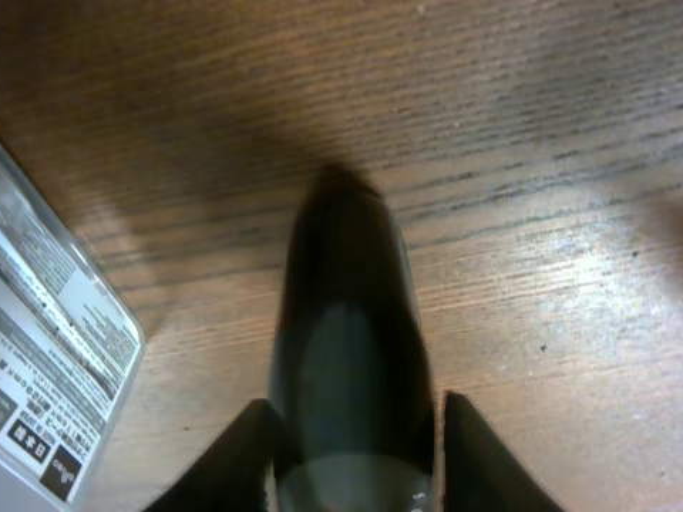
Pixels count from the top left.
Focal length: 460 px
**Quick one: how much further out is the surface at (128, 491) than the surface at (286, 154)?
[A] 10.0 centimetres
[B] 7.0 centimetres**
A

**Give me the depth of the surface at (673, 471).
[A] 21.8 centimetres
[B] 12.9 centimetres**
A

**what is distance between the surface at (652, 49) and the surface at (545, 171)
[A] 5.8 centimetres
[B] 2.5 centimetres
[C] 3.8 centimetres**
C

**Report the depth value at the surface at (652, 49).
[A] 6.8 centimetres
[B] 11.4 centimetres**
B

**How far off is the surface at (487, 47) from whoever took this picture?
[A] 44.3 centimetres
[B] 11.5 centimetres
[C] 22.5 centimetres**
B

**Work out how far the surface at (399, 108) is from the camera's viewpoint.
[A] 26.3 centimetres
[B] 56.4 centimetres
[C] 12.3 centimetres
[D] 120.8 centimetres**
C

**Tell me the distance from the viewpoint to the surface at (545, 171).
[A] 13.3 centimetres
[B] 26.8 centimetres
[C] 54.3 centimetres**
A

